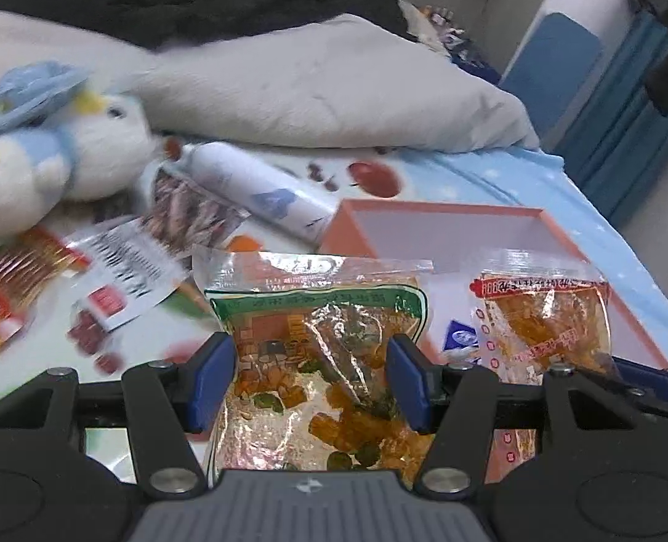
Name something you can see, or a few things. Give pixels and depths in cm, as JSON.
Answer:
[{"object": "stuffed penguin", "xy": [53, 175], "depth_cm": 35.7}, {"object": "green-topped snack bag", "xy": [320, 342], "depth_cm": 16.3}, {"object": "white spray can", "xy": [263, 197], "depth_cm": 51.3}]

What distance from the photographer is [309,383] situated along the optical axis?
0.508 ft

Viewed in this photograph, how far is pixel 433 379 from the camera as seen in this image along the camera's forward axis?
0.108 metres

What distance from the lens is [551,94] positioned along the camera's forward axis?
5.583 ft

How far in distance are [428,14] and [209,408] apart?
228.3cm

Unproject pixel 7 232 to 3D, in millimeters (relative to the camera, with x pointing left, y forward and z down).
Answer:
(306, 354, -31)

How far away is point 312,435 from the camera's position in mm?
147

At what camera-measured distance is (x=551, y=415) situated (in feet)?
0.271

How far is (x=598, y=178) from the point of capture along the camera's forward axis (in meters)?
2.235

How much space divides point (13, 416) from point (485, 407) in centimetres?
9.5

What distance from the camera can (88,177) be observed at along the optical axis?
402 millimetres

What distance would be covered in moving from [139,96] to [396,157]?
430mm

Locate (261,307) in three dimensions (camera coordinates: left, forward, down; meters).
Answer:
(0.027, 0.168, 0.013)

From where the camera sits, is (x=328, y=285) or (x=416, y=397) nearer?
(x=416, y=397)

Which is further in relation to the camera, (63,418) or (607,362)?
(607,362)

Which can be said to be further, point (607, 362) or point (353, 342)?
point (607, 362)

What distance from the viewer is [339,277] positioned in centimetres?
18.3

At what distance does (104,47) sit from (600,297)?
668mm
